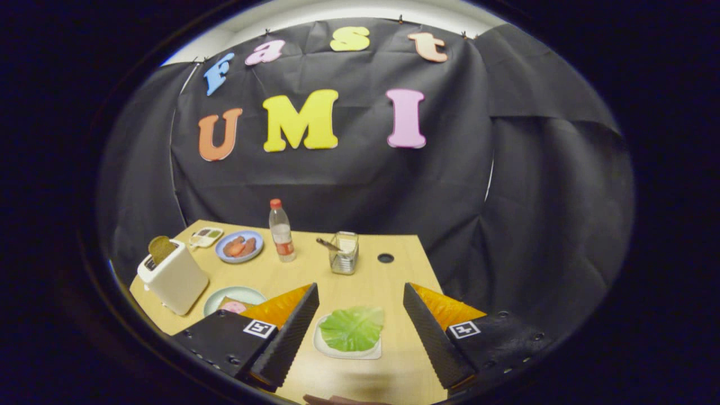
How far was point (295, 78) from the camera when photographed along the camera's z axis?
55.4 cm

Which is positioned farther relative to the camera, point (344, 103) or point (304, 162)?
point (304, 162)

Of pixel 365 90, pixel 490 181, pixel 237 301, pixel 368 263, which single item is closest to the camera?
pixel 237 301

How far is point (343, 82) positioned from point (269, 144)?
0.450 metres

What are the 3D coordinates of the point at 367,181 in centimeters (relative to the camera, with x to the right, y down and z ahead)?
(0.9, -12.3, 76.6)

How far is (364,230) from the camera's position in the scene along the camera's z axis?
856mm

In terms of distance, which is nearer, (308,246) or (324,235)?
(308,246)

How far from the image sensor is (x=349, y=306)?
1.189 feet

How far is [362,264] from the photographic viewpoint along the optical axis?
53.1 centimetres

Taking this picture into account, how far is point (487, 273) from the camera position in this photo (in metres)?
0.642

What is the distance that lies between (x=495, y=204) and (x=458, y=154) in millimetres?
306

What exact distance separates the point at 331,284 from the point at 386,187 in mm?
511

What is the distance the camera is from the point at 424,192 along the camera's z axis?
781mm

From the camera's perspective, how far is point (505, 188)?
0.585 meters

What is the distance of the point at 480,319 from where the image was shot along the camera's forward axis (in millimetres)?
64

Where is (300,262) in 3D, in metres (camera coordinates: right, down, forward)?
(-0.203, 0.204, 0.519)

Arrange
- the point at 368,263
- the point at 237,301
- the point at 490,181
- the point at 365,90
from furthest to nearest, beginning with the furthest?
the point at 490,181
the point at 365,90
the point at 368,263
the point at 237,301

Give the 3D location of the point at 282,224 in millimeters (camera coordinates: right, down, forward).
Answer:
(-234, 57, 469)

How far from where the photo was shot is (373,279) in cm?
46.5

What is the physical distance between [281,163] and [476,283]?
114.3 cm

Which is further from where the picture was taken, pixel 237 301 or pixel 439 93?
pixel 439 93

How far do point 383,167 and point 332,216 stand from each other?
33.8 centimetres

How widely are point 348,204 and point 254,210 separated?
477 millimetres
